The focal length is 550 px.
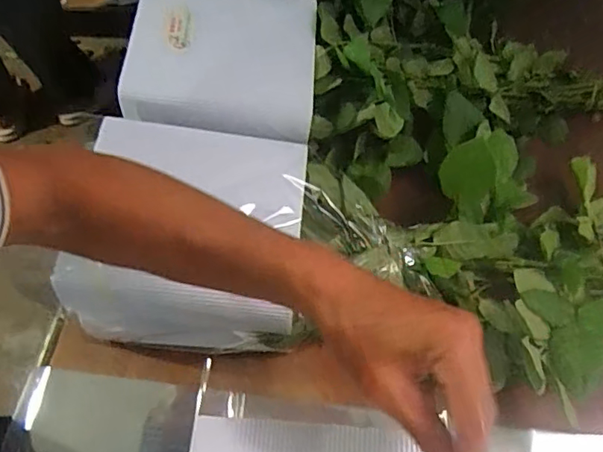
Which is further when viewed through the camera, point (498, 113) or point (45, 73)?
point (45, 73)

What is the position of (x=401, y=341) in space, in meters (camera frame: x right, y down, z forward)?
(0.054, 0.062, 0.294)

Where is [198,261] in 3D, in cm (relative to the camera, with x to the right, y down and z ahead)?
(-6.8, 2.3, 35.8)

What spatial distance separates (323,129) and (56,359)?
37.8 centimetres

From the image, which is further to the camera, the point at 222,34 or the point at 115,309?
the point at 222,34

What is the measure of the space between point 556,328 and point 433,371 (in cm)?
26.1

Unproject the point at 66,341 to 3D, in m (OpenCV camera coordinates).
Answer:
(-0.249, 0.122, 0.586)

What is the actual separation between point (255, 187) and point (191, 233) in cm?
21.6

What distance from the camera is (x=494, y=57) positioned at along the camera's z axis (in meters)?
0.667

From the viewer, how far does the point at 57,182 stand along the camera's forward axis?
33.6cm

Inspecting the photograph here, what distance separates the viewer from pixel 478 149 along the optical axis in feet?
1.628

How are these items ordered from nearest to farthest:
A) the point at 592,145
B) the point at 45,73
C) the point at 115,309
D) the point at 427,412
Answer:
1. the point at 427,412
2. the point at 115,309
3. the point at 592,145
4. the point at 45,73

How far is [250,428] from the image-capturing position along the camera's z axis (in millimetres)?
406

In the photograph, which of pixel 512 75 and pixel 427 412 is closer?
pixel 427 412

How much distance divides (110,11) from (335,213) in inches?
54.18

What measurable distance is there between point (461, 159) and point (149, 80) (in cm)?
33.8

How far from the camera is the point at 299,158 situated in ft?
1.812

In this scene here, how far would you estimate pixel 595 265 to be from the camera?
0.556m

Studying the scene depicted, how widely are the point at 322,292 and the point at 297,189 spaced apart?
0.236m

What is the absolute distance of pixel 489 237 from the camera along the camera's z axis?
0.541m

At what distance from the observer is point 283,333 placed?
1.667 feet

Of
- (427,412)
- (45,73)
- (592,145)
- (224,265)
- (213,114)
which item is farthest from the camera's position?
(45,73)

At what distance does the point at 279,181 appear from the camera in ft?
1.805
